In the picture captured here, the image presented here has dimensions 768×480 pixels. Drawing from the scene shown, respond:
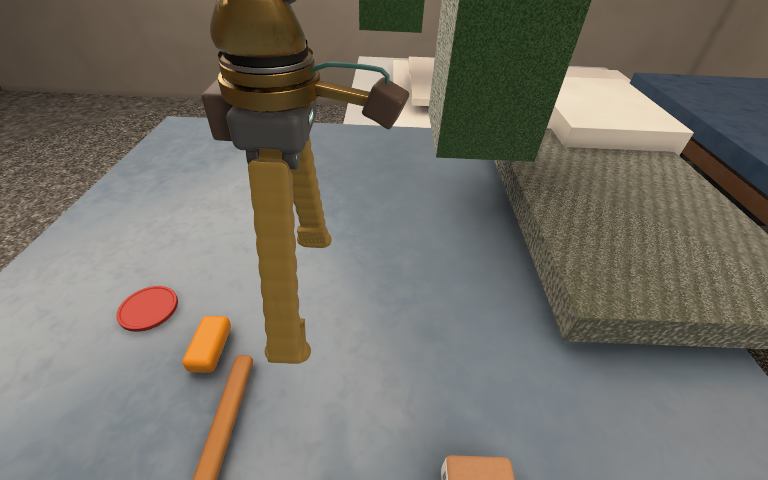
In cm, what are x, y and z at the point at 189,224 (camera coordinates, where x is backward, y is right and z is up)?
(-90.6, -47.9, 3.8)

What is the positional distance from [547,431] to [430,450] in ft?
0.62

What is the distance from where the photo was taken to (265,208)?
0.915 ft

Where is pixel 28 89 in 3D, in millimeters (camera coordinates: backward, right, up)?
(-3251, -3138, 1329)

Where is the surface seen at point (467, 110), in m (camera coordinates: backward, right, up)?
(-0.740, 0.168, 0.260)

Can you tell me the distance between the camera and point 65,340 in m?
0.66

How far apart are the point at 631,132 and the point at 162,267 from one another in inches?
48.86

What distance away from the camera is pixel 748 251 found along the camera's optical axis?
2.458ft

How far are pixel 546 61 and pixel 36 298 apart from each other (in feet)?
3.54

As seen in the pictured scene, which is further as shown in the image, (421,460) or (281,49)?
(421,460)

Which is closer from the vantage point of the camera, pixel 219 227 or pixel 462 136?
pixel 462 136

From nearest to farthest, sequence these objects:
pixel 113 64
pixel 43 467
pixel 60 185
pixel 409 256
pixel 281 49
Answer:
pixel 281 49 → pixel 43 467 → pixel 409 256 → pixel 60 185 → pixel 113 64

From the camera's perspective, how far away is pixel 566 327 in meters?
0.65

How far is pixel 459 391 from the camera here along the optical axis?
24.35 inches

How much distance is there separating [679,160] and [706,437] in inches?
29.87

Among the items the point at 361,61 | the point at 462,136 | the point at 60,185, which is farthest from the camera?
the point at 60,185

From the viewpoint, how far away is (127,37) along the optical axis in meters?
2.95

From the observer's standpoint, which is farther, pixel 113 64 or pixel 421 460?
pixel 113 64

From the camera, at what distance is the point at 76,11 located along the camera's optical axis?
2.84 meters

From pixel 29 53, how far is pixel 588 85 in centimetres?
417.6

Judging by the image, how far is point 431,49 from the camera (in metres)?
2.96

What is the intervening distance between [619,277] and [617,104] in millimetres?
738

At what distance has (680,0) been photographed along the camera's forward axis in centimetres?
270.5
